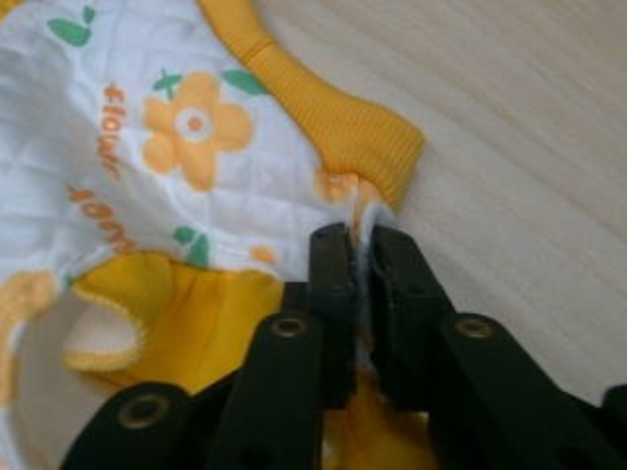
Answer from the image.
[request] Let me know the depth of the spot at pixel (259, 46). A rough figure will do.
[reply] That's 0.10m.
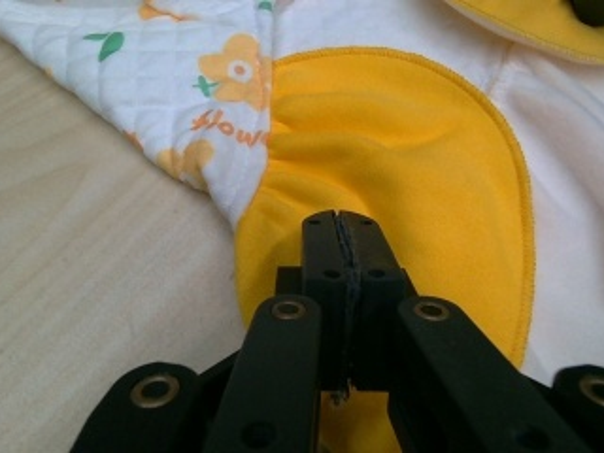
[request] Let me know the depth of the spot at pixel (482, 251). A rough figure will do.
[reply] That's 0.10m.
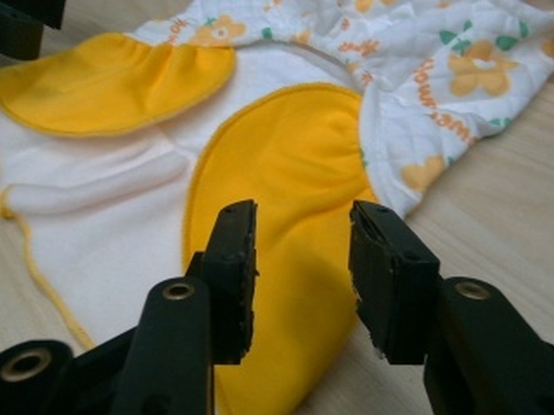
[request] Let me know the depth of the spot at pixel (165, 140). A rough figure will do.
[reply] That's 0.18m.
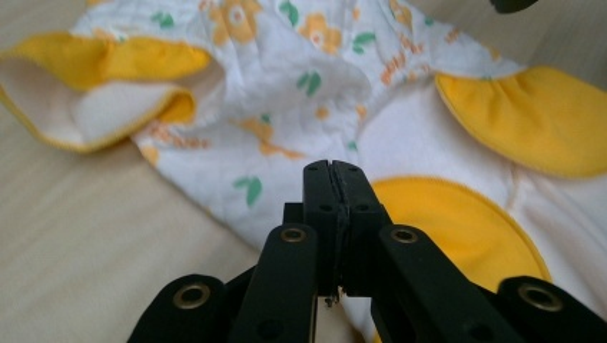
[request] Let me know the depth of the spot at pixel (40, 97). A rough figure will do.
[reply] That's 0.16m.
